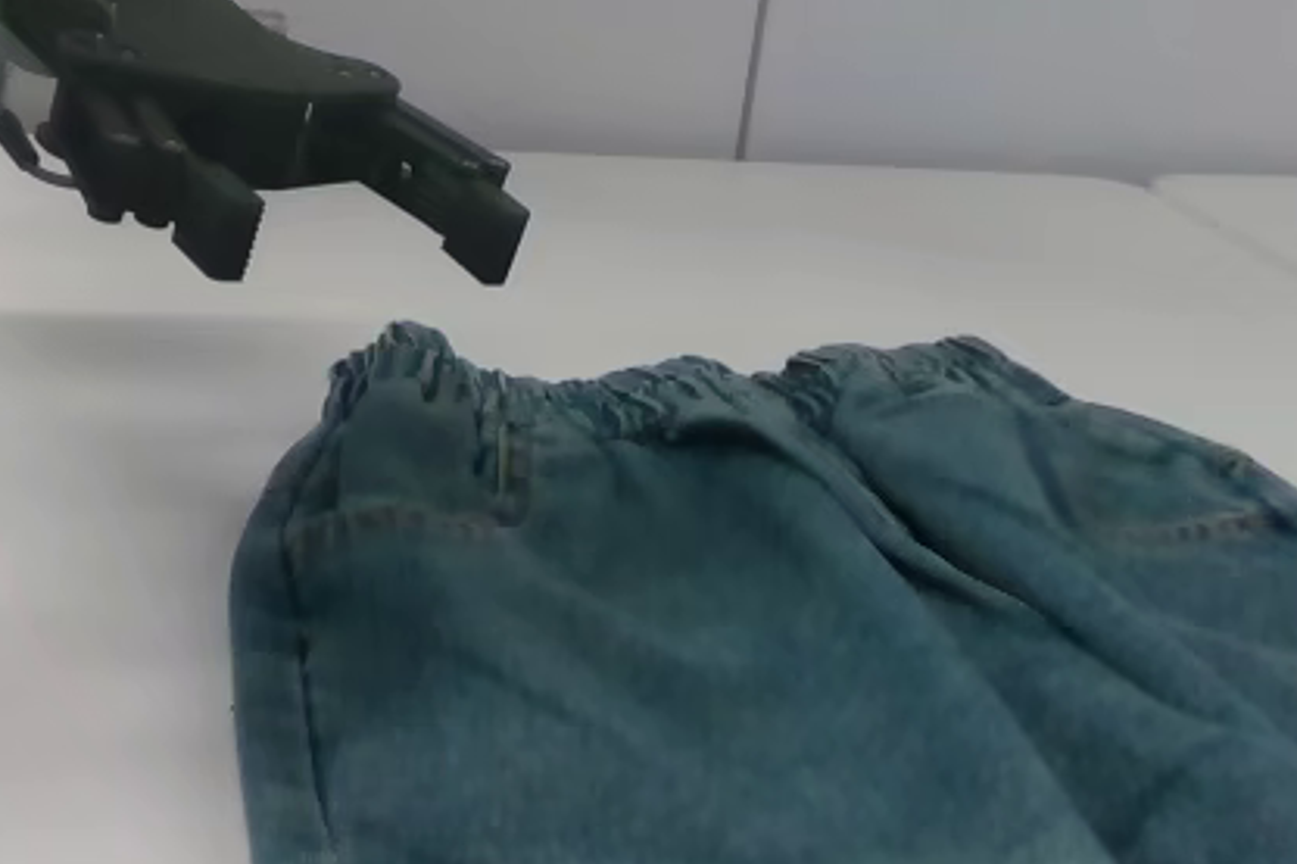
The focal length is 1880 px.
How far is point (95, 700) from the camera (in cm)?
44.5
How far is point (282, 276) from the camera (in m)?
0.742
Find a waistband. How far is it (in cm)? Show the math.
Pixel: (640, 400)
Edges: (332, 378), (1065, 394)
Span in the image = √((1065 - 332)² + (394 - 378)²) = 733 px
Actual span ≈ 23.9 cm
Distance = focal length × actual span / span in the image = 1880 × 23.9 / 733 = 61.3 cm
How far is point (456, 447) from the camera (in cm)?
55.0
